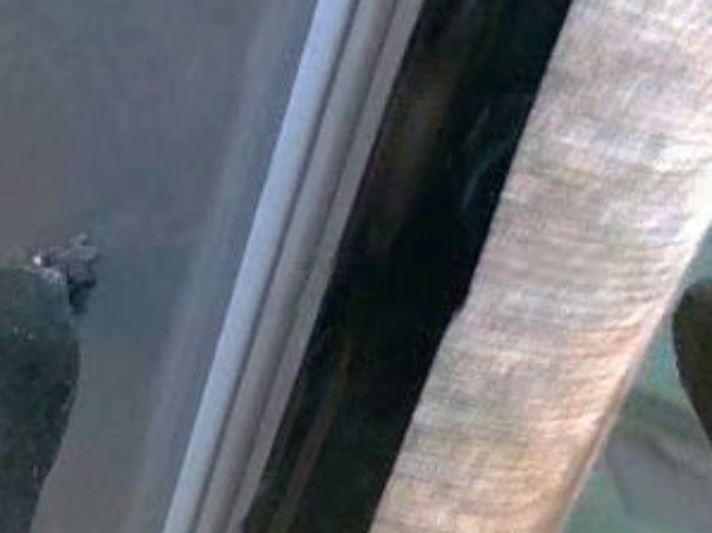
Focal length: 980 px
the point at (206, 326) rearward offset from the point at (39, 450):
0.02 m
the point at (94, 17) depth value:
0.10 m
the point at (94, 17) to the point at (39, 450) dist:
0.04 m
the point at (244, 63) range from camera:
0.10 m
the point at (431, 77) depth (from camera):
0.09 m
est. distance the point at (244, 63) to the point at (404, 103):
0.02 m
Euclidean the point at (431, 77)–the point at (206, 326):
0.04 m
